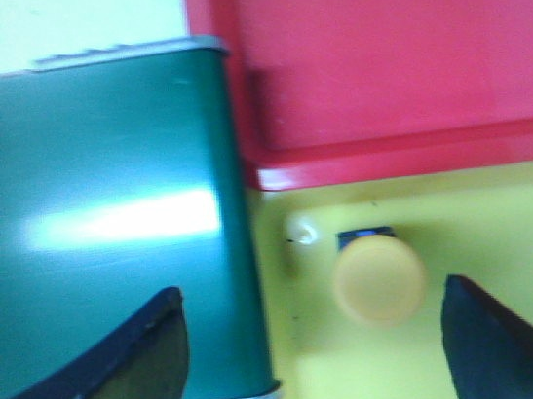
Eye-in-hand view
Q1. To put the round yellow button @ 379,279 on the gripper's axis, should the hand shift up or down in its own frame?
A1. Down

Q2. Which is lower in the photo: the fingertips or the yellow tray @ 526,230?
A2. The fingertips

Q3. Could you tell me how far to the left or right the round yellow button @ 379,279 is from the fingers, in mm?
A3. Right: 25 millimetres

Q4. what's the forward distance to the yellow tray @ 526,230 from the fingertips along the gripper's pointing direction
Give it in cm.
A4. ~14.2 centimetres

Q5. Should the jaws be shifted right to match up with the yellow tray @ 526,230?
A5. Yes

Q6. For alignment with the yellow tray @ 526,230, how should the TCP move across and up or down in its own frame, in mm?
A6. Right: 115 millimetres, down: 43 millimetres

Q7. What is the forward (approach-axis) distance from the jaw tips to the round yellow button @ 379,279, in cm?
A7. ~6.9 centimetres

